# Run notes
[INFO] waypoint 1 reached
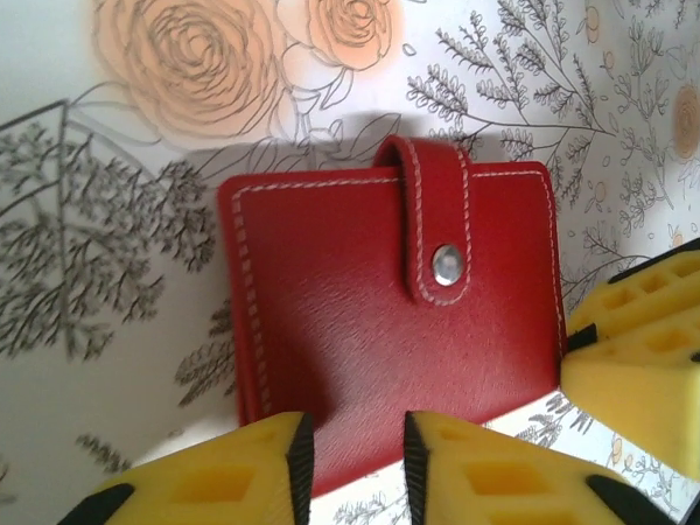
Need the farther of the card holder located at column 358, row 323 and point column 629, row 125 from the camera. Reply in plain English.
Probably point column 629, row 125.
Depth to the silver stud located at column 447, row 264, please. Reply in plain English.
Somewhere near 111 millimeters.
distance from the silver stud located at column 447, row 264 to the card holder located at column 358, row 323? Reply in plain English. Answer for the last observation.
Around 27 millimeters, point to point.
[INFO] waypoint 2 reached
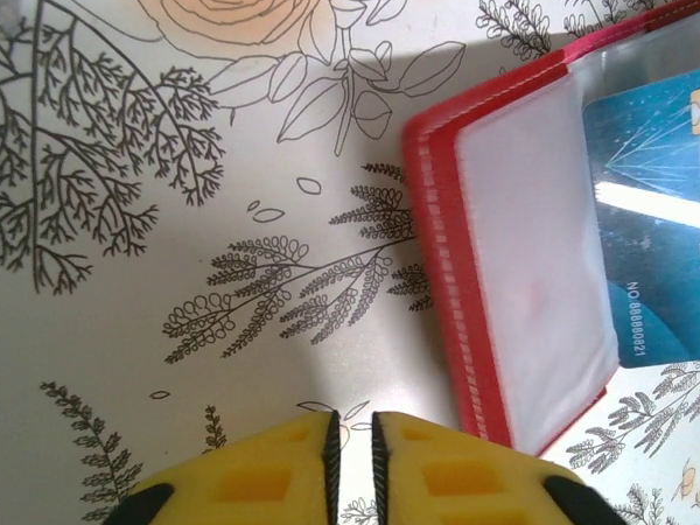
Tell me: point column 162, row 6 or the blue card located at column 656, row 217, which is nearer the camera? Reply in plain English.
Point column 162, row 6, by the look of it.
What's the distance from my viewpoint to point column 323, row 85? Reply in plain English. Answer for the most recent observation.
90 millimeters, roughly.
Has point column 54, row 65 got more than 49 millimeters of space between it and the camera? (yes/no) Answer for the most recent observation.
yes
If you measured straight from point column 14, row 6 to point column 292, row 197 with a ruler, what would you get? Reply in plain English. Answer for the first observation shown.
Around 57 millimeters.
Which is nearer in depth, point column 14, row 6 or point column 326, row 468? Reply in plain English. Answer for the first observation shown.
Point column 14, row 6 is nearer.
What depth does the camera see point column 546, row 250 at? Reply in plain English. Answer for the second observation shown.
The depth is 107 millimeters.
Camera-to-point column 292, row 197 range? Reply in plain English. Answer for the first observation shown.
Maybe 95 millimeters.
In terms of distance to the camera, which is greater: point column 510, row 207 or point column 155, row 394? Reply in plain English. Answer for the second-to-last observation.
It would be point column 510, row 207.
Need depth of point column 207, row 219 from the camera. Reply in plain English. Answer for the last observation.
Point column 207, row 219 sits about 84 millimeters away.
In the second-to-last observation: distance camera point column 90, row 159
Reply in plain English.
It's 85 millimeters away.
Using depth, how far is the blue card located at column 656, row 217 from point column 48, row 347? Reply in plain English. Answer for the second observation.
Looks like 140 millimeters.
